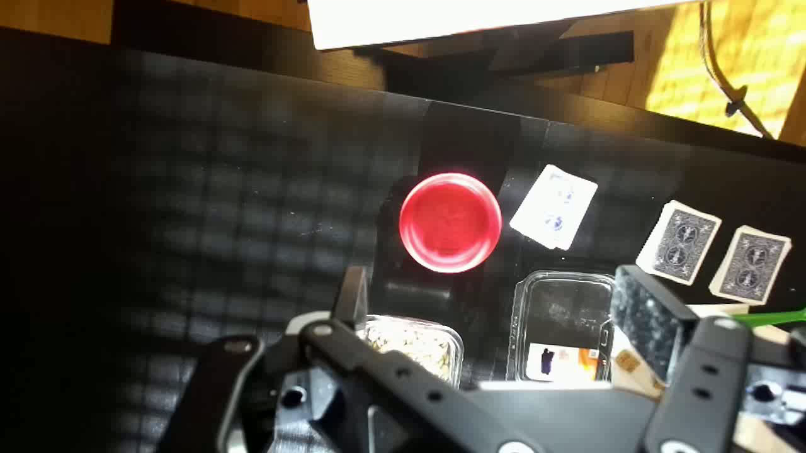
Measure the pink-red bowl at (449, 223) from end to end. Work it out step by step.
Actual size ≈ 12.8 cm
Opposite edges: (398, 223), (502, 223)
Size in pixels = 502 - 398 = 104 px
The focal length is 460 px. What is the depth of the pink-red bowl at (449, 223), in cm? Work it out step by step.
Distance = focal length · actual size / size in pixels = 460 · 12.8 / 104 = 56.6 cm
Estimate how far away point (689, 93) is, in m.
1.05
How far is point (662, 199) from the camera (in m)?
0.57
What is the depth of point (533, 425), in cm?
8.1
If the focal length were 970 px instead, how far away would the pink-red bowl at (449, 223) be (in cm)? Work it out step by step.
Distance = focal length · actual size / size in pixels = 970 · 12.8 / 104 = 119.4 cm
